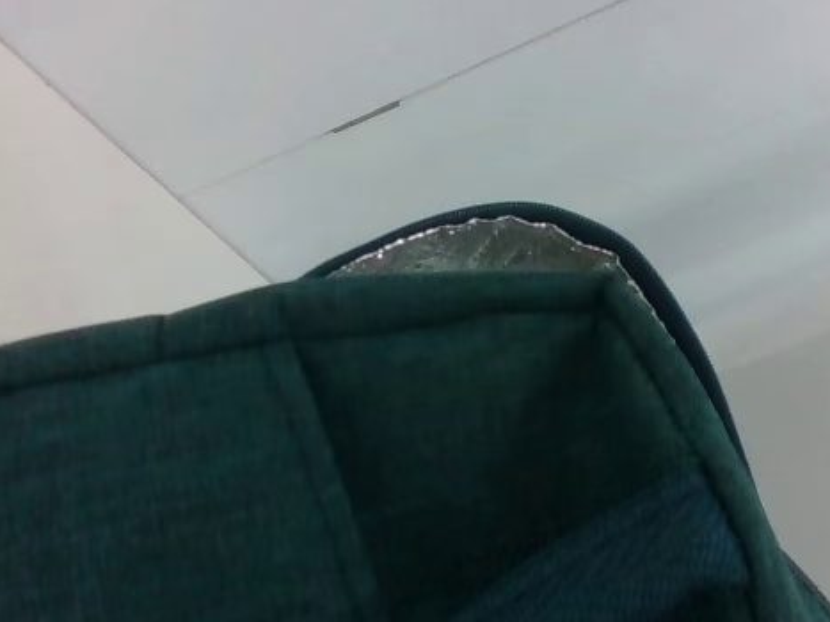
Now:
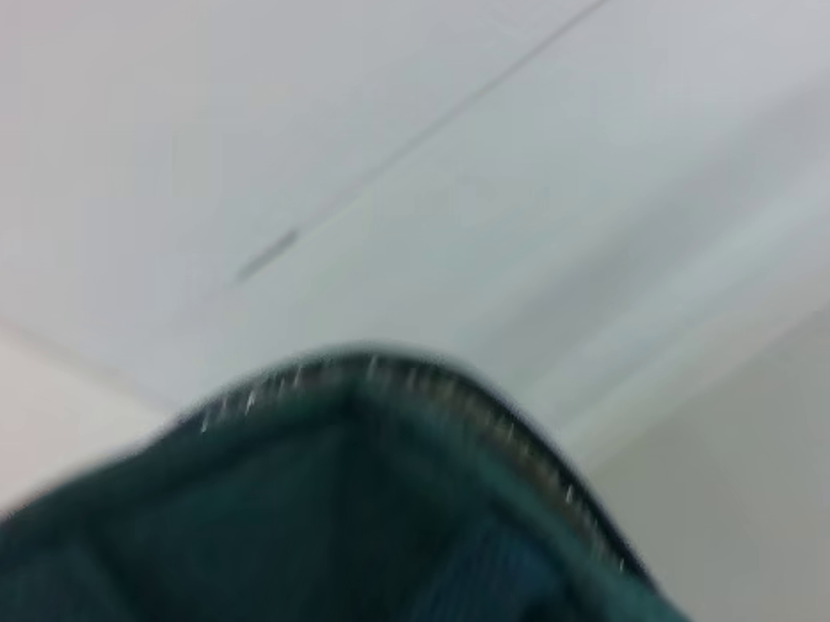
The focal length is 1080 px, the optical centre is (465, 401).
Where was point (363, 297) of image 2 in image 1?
[444, 185]
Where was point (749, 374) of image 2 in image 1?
[789, 359]
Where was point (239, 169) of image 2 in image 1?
[361, 20]
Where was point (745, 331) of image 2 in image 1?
[799, 315]
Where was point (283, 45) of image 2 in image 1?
out of view
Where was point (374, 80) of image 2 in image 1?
out of view
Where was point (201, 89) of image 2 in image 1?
out of view
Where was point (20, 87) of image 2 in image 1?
out of view
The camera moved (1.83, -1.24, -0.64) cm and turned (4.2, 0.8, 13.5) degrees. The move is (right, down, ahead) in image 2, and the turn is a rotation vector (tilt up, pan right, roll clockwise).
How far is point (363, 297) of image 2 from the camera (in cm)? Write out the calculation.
In image 1: (444, 185)
Lens distortion: small
With the camera's turn undone = (444, 185) rotated by (-4.2, -0.8, -13.5) degrees = (389, 278)
Parallax in x = 389 - 363 = 26 px
Pixels from centre = 389 - 465 = -76 px
Depth = (focal length · move right - pixels from centre · move ahead) / parallax = (1080 · 1.83 - (-76) · (-0.64)) / 26 = (1976.4 - 48.64) / 26 = 1927.76 / 26 = 74.1 cm
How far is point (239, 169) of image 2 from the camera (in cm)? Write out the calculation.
In image 1: (361, 20)
Lens distortion: small
With the camera's turn undone = (361, 20) rotated by (-4.2, -0.8, -13.5) degrees = (273, 141)
Parallax in x = 273 - 239 = 34 px
Pixels from centre = 273 - 465 = -192 px
Depth = (focal length · move right - pixels from centre · move ahead) / parallax = (1080 · 1.83 - (-192) · (-0.64)) / 34 = (1976.4 - 122.88) / 34 = 1853.52 / 34 = 54.5 cm
